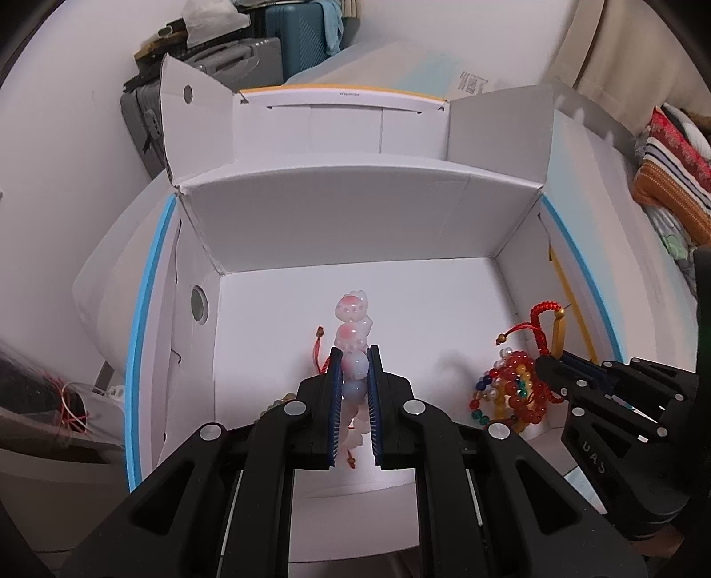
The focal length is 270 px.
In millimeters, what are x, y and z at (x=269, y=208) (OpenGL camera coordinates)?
(-66, 67, -204)

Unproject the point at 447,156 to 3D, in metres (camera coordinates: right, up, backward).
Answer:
(0.157, 0.226, -0.396)

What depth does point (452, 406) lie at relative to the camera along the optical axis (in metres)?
0.22

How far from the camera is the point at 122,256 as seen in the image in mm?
279

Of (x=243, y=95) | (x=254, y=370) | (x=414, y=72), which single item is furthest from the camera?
(x=414, y=72)

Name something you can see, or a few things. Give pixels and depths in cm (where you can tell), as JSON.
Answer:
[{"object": "bedding", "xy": [672, 159]}, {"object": "white box", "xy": [425, 311], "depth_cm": 26.5}]

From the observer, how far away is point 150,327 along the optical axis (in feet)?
0.41

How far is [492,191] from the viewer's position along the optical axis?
0.704ft

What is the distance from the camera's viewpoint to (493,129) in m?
0.27

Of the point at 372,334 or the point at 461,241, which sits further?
the point at 461,241

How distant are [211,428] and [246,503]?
0.03 metres

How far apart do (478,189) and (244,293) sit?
0.797ft

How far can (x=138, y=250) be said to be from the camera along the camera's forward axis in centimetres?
28.0

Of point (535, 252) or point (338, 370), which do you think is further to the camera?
point (535, 252)

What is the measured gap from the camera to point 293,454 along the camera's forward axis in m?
0.06

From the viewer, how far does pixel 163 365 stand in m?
0.13

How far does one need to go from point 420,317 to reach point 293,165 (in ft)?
0.58

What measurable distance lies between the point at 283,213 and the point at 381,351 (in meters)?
0.15
